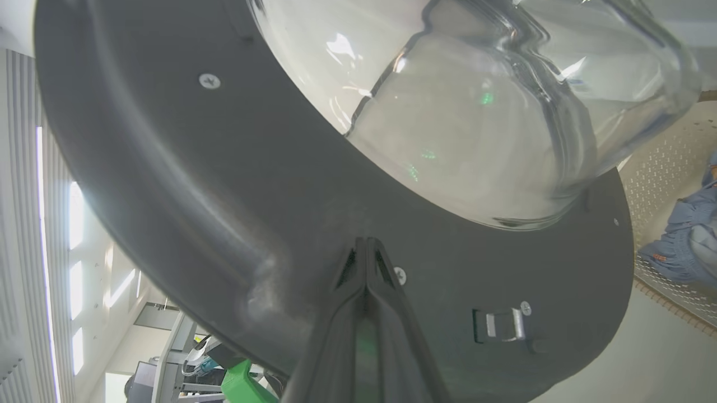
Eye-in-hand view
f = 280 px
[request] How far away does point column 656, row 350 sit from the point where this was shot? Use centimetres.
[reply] 38.2 centimetres.
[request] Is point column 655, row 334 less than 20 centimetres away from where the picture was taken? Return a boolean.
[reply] False
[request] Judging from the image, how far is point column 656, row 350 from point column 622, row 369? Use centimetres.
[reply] 5.8 centimetres.
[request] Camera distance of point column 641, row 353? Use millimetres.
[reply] 399 millimetres.
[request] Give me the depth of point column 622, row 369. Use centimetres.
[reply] 41.3 centimetres.
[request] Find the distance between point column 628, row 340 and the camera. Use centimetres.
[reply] 42.0 centimetres.
